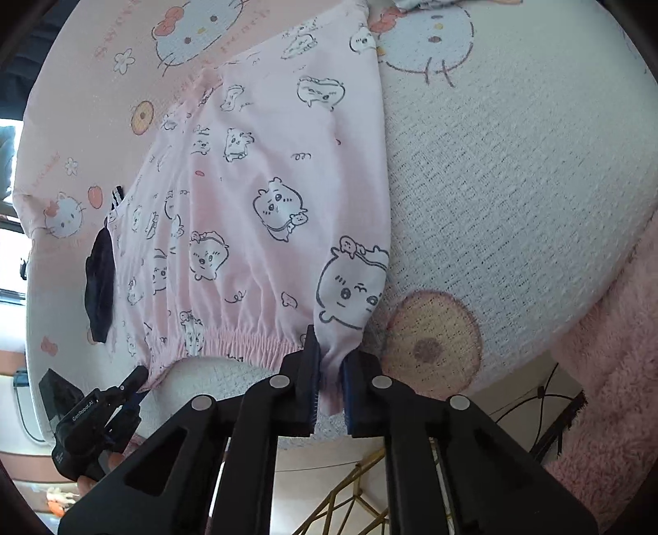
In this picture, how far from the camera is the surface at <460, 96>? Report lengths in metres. 0.10 metres
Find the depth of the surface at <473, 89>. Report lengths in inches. 4 inches
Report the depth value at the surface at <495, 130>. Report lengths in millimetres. 96 millimetres
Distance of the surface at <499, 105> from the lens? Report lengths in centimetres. 9 centimetres
